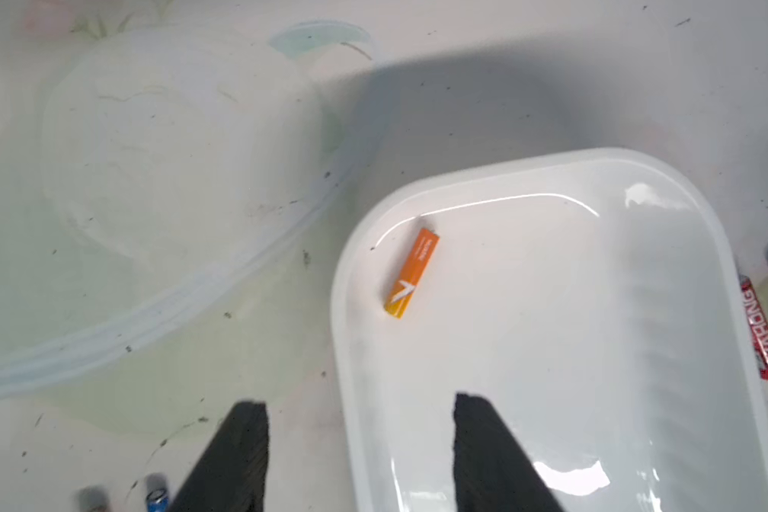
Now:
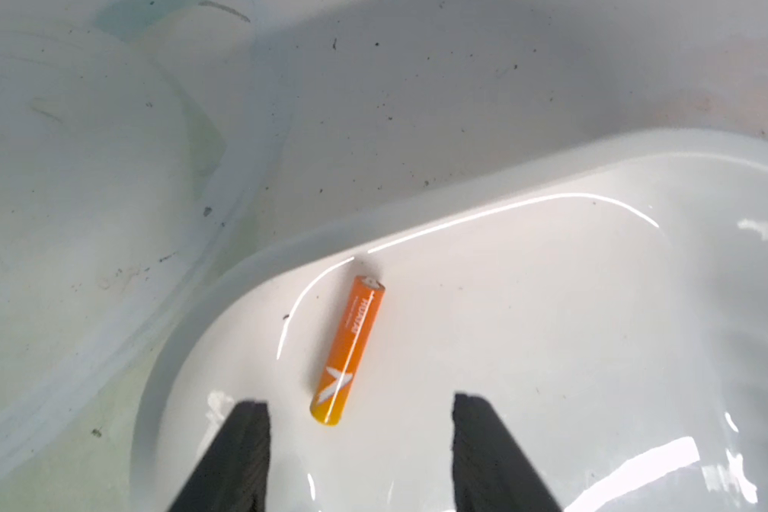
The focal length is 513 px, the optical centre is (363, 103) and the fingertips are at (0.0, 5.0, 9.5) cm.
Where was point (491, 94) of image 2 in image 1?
[513, 128]
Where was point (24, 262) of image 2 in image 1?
[194, 191]
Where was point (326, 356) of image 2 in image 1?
[398, 274]
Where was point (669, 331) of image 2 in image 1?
[600, 282]
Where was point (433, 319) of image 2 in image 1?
[466, 260]
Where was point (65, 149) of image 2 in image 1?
[235, 120]
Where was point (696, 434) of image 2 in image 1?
[609, 347]
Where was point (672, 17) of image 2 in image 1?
[616, 101]
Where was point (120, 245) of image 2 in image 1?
[264, 189]
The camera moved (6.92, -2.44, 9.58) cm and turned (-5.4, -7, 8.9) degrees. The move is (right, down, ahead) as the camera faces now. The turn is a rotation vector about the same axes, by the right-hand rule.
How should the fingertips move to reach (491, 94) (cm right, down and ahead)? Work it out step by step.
Same point in image 1: (513, 128)
Lens distortion: small
Without the rotation = (513, 128) rotated by (5.4, 7, -8.9) degrees = (582, 50)
Parallax in x = 582 − 491 = 91 px
Pixels from centre = 582 − 363 = 219 px
Depth = (focal length × move right − pixels from centre × move ahead) ÷ parallax = (513 × 6.92 − 219 × 9.58) ÷ 91 = (3549.96 − 2098.02) ÷ 91 = 1451.94 ÷ 91 = 16.0 cm
Right of the camera = (x − centre x) × depth ÷ focal length = (491 − 363) × 16.0 ÷ 513 = 4.0 cm
Down from the camera = (y − centre y) × depth ÷ focal length = (94 − 103) × 16.0 ÷ 513 = -0.3 cm
Offset = (right, down, depth) − fingertips = (4.0, -0.3, 16.0) − (0.0, 5.0, 9.5) = (4.0, -5.3, 6.5) cm
Is that point where the fingertips would close? no
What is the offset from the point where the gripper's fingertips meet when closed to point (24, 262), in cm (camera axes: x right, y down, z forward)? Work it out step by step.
Same point in image 1: (194, 191)
Lens distortion: small
Without the rotation = (194, 191) rotated by (5.4, 7, -8.9) degrees = (274, 159)
Parallax in x = 274 − 24 = 250 px
Pixels from centre = 274 − 363 = -89 px
Depth = (focal length × move right − pixels from centre × move ahead) ÷ parallax = (513 × 6.92 − (-89) × 9.58) ÷ 250 = (3549.96 − (-852.62)) ÷ 250 = 4402.58 ÷ 250 = 17.6 cm
Right of the camera ≈ -11.6 cm
Down from the camera ≈ 5.1 cm
Offset = (right, down, depth) − fingertips = (-11.6, 5.1, 17.6) − (0.0, 5.0, 9.5) = (-11.6, 0.1, 8.1) cm
Is that point where the fingertips would close? no
